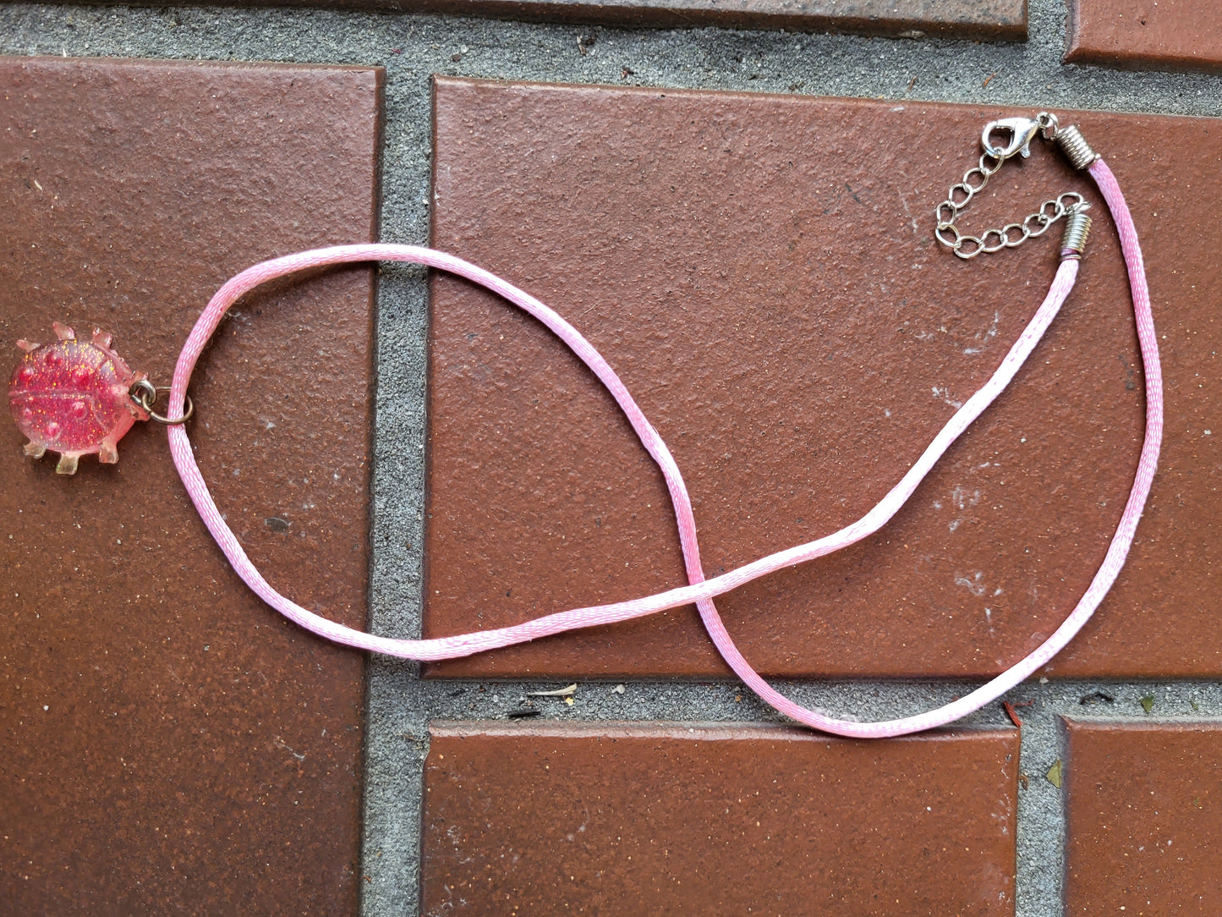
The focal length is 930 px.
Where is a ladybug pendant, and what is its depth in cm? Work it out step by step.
Location: (73, 398)
Endpoints: (54, 324), (101, 461)
Size in the image = √((101 − 54)² + (461 − 324)²) = 145 px
Real size ≈ 2.4 cm
Distance from the camera = focal length × real size / size in the image = 930 × 2.4 / 145 = 15.4 cm
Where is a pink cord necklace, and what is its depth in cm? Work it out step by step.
Location: (139, 395)
Endpoints: (27, 447), (1156, 412)
Size in the image = √((1156 − 27)² + (447 − 412)²) = 1130 px
Real size ≈ 18.7 cm
Distance from the camera = focal length × real size / size in the image = 930 × 18.7 / 1130 = 15.4 cm
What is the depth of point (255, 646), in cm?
15.6
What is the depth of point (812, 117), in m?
0.159
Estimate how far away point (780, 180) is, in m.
0.160
